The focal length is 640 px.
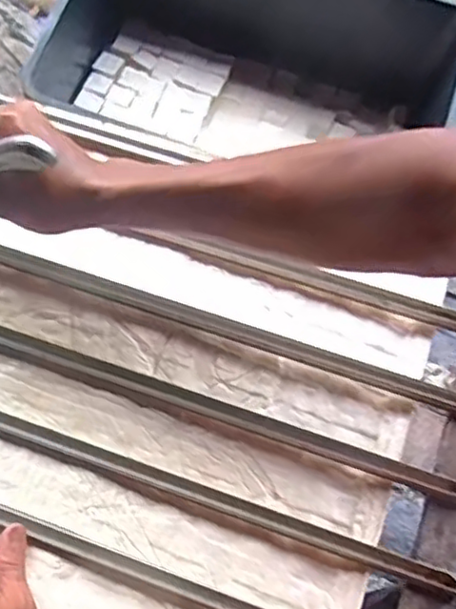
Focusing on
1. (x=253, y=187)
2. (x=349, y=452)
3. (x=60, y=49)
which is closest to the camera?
(x=253, y=187)

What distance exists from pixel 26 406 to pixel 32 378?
0.025 meters

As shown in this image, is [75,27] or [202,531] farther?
[75,27]

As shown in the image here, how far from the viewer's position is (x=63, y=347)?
51.7 cm

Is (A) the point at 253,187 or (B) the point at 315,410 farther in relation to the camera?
(B) the point at 315,410

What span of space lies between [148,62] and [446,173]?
3.440 ft

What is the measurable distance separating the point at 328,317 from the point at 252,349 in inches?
2.84

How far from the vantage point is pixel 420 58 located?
1321mm

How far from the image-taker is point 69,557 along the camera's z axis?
0.435m

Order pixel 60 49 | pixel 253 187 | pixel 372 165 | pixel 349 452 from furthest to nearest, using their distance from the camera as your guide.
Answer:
pixel 60 49 > pixel 349 452 > pixel 253 187 > pixel 372 165

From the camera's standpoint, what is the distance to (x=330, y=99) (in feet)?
4.434

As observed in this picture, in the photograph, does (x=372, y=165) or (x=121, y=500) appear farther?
(x=121, y=500)

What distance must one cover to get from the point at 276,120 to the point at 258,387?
0.868 metres

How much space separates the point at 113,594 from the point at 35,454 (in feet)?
0.400

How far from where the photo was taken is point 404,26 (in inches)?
51.56

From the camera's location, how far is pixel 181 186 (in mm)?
458

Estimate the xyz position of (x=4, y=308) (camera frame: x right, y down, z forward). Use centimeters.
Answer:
(-18.8, 0.3, 53.1)

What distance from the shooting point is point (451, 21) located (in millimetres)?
1291

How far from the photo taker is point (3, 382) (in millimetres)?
498

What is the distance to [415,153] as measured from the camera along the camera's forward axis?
0.388 meters

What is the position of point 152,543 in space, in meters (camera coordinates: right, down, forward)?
(-0.054, 0.178, 0.454)

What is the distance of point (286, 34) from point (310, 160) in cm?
100.3

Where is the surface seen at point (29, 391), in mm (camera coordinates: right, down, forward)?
(-158, 69, 497)
